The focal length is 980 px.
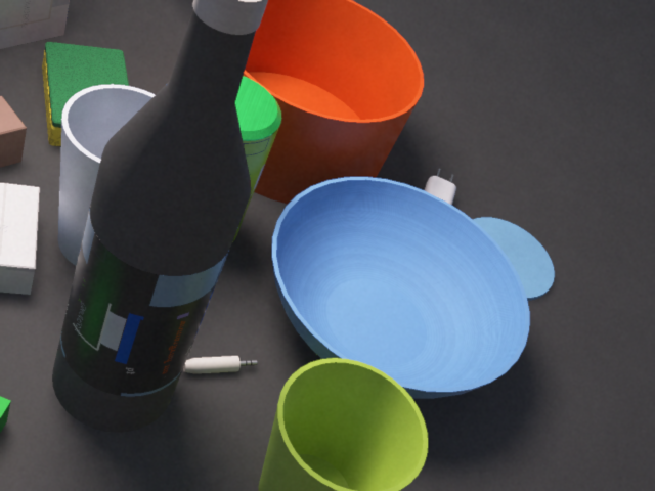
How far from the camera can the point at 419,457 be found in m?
0.551

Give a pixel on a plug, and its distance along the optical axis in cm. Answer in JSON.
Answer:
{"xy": [216, 364], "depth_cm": 64.1}

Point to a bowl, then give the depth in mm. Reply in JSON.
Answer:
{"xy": [399, 285], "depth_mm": 753}

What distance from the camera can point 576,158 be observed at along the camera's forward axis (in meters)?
0.959

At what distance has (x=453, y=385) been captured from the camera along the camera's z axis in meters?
0.675

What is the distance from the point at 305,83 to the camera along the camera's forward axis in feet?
2.915

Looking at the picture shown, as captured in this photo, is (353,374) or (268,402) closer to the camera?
(353,374)

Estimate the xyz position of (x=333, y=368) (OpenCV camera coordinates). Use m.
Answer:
(0.003, 0.073, 0.578)

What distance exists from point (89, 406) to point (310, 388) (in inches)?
5.14

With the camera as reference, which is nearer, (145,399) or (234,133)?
(234,133)

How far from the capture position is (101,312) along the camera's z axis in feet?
1.708

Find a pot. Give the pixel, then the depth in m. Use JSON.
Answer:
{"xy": [333, 80], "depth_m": 0.882}

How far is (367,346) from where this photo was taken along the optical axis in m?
0.702

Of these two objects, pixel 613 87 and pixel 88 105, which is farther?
pixel 613 87

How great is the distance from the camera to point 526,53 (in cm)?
106.3

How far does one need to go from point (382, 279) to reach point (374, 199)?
0.202ft

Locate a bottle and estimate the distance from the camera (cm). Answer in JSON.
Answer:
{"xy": [159, 230], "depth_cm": 46.9}

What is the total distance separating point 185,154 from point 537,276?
0.440m

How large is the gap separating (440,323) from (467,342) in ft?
0.091

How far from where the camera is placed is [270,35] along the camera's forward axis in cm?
85.0

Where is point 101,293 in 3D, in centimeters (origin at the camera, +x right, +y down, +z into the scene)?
(-11.8, 2.5, 51.2)
